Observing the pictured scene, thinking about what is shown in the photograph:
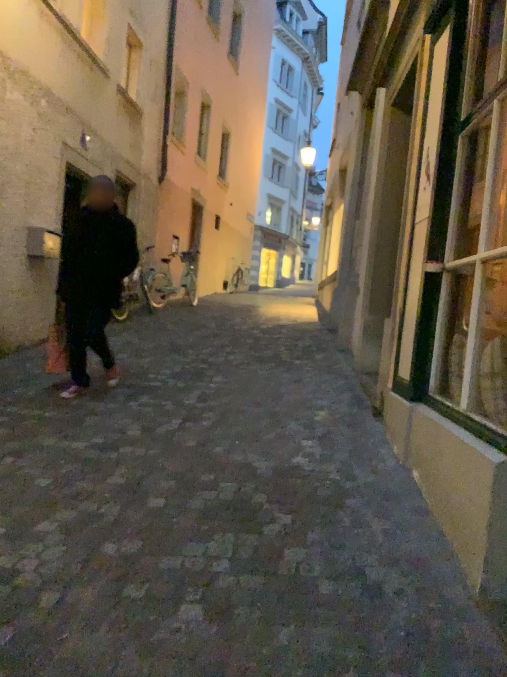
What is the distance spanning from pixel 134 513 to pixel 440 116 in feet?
9.13

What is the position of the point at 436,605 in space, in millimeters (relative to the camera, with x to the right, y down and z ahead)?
(667, 998, 2057)

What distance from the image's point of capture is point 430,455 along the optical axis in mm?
2764

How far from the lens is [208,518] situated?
261cm

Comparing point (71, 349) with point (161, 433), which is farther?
point (71, 349)

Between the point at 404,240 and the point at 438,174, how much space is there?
0.44 meters

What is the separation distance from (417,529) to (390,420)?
43.8 inches

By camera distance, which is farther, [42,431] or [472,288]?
[42,431]

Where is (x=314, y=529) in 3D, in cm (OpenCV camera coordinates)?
(28, 89, 255)

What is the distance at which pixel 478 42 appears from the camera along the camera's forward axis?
10.2ft

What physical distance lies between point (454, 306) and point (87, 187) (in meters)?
2.72

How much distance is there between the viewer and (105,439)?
353 cm

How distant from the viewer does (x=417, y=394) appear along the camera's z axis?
10.6 feet

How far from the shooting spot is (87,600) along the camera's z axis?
1.99 meters

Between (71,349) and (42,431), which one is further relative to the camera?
(71,349)

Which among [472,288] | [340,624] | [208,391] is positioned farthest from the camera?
[208,391]

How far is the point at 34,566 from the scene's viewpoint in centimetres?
218

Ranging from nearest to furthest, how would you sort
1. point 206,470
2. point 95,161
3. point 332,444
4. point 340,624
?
1. point 340,624
2. point 206,470
3. point 332,444
4. point 95,161

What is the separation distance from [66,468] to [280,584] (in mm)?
1467

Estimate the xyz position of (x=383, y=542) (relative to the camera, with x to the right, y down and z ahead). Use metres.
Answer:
(0.57, 0.92, 2.47)

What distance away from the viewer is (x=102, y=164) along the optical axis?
432 cm

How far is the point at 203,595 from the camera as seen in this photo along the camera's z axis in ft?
6.72

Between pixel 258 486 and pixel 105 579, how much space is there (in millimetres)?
1031
